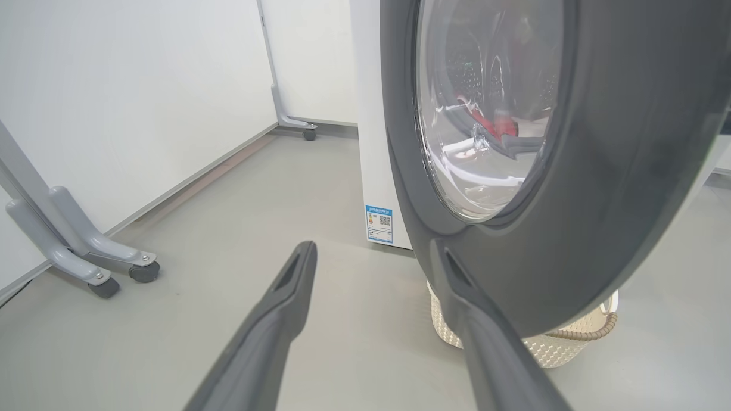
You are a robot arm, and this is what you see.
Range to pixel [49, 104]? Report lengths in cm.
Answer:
55.8
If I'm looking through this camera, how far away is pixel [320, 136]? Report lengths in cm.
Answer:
121.1
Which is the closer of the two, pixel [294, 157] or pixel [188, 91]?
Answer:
pixel [188, 91]
